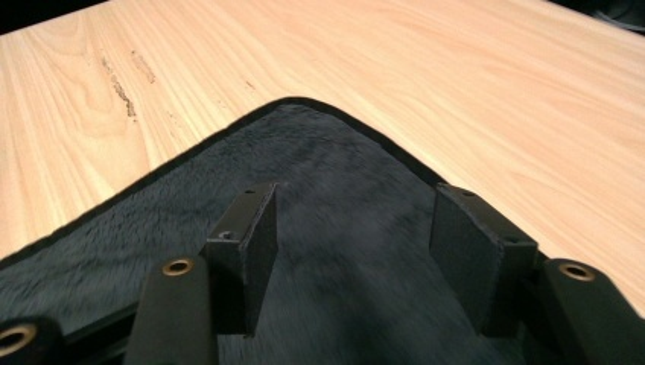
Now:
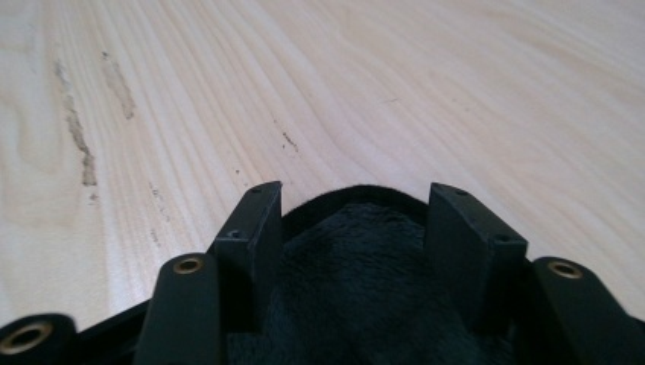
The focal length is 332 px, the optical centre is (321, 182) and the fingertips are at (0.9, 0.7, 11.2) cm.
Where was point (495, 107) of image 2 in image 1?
[374, 58]
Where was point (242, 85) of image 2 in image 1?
[221, 61]
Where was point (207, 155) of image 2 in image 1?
[201, 96]
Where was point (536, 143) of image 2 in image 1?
[394, 73]
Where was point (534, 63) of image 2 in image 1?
[402, 34]
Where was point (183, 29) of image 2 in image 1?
[182, 35]
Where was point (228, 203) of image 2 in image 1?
[215, 116]
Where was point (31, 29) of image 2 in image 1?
[83, 42]
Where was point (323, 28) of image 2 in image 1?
[272, 26]
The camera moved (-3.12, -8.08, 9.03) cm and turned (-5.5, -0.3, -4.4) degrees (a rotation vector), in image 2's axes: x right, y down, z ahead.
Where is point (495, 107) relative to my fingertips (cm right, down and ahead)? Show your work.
Same point in image 1: (374, 58)
Lens distortion: small
With the camera's turn undone = (374, 58) rotated by (5.5, 0.3, 4.4) degrees = (389, 25)
Disparity in x = 389 − 495 = -106 px
Pixels from centre = 389 − 321 = 68 px
Depth = (focal length × move right − pixels from centre × move ahead) ÷ disparity = (332 × (-3.12) − 68 × 9.03) ÷ (-106) = (-1035.84 − 614.04) ÷ (-106) = -1649.88 ÷ (-106) = 15.6 cm
Right of the camera = (x − centre x) × depth ÷ focal length = (495 − 321) × 15.6 ÷ 332 = 8.2 cm
Down from the camera = (y − centre y) × depth ÷ focal length = (107 − 182) × 15.6 ÷ 332 = -3.5 cm
Offset = (right, down, depth) − fingertips = (8.2, -3.5, 15.6) − (0.9, 0.7, 11.2) = (7.3, -4.2, 4.4) cm
Between the fingers? no
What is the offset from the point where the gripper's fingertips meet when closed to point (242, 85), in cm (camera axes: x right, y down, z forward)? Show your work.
Same point in image 1: (221, 61)
Lens distortion: small
With the camera's turn undone = (221, 61) rotated by (5.5, 0.3, 4.4) degrees = (230, 16)
Disparity in y = 16 − 85 = -69 px
Pixels from centre = 16 − 182 = -166 px
Depth = (focal length × move down − pixels from centre × move ahead) ÷ disparity = (332 × (-8.08) − (-166) × 9.03) ÷ (-69) = (-2682.56 − (-1498.98)) ÷ (-69) = -1183.58 ÷ (-69) = 17.2 cm
Right of the camera = (x − centre x) × depth ÷ focal length = (242 − 321) × 17.2 ÷ 332 = -4.1 cm
Down from the camera = (y − centre y) × depth ÷ focal length = (85 − 182) × 17.2 ÷ 332 = -5.0 cm
Offset = (right, down, depth) − fingertips = (-4.1, -5.0, 17.2) − (0.9, 0.7, 11.2) = (-5.0, -5.7, 6.0) cm
Between the fingers? no
